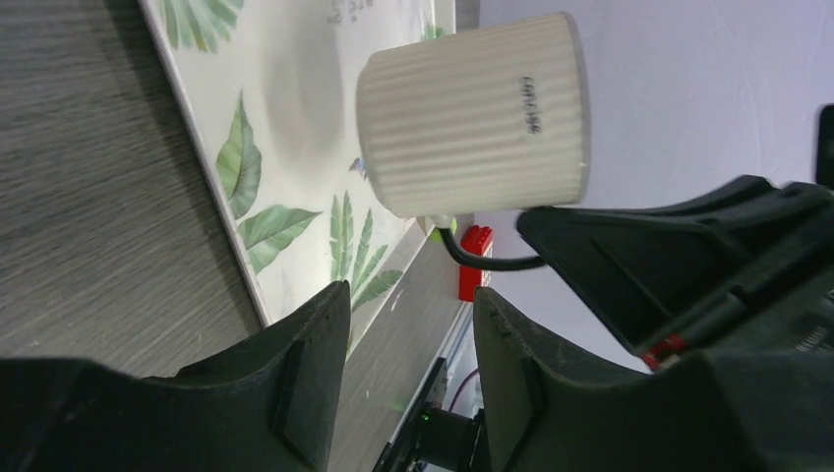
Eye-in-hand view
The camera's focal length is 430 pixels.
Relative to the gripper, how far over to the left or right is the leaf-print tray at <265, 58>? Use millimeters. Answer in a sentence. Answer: The sideways correction needed to align the end effector with the leaf-print tray at <265, 58> is 68mm left.
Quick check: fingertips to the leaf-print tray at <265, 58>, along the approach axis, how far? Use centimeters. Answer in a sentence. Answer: The forward distance from the fingertips along the tool axis to the leaf-print tray at <265, 58> is 10.9cm.
